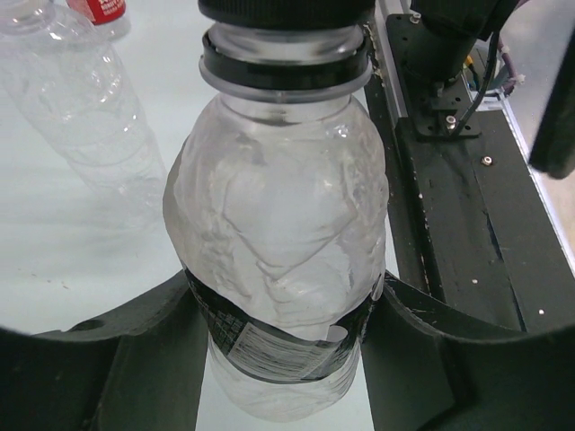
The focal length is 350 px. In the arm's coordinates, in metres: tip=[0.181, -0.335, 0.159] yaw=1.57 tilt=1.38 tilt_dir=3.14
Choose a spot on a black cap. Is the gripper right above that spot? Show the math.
Black cap: at (256, 13)
Spot straight below the gripper: (286, 259)
Gap right in the picture ≈ -0.004 m
Gap up in the picture ≈ -0.001 m
Picture right, in the arm's axes = (cos(yaw), sin(yaw)) = (cos(1.57), sin(1.57)) = (0.001, 1.000)
Picture up, in the arm's axes = (-sin(yaw), cos(yaw)) = (-1.000, 0.001)
Move = gap right * picture right + gap up * picture up = -0.004 * (0.001, 1.000) + (-0.001) * (-1.000, 0.001) = (0.001, -0.004) m
Target = tip + move = (0.181, -0.335) + (0.001, -0.004) = (0.182, -0.339) m
Distance to move = sqrt(0.001^2 + (-0.004)^2) = 0.004 m
Lined up (within 0.02 m)? 0.004 < 0.02, so yes
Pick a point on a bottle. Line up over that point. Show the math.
Bottle: at (65, 78)
Spot straight below the gripper: (286, 259)
Gap right in the picture ≈ -0.116 m
Gap up in the picture ≈ 0.095 m
Picture right, in the arm's axes = (cos(yaw), sin(yaw)) = (cos(1.57), sin(1.57)) = (0.001, 1.000)
Picture up, in the arm's axes = (-sin(yaw), cos(yaw)) = (-1.000, 0.001)
Move = gap right * picture right + gap up * picture up = -0.116 * (0.001, 1.000) + 0.095 * (-1.000, 0.001) = (-0.095, -0.116) m
Target = tip + move = (0.181, -0.335) + (-0.095, -0.116) = (0.086, -0.451) m
Distance to move = sqrt((-0.095)^2 + (-0.116)^2) = 0.150 m
Lined up before moving (within 0.02 m)? 0.150 >= 0.02, so no
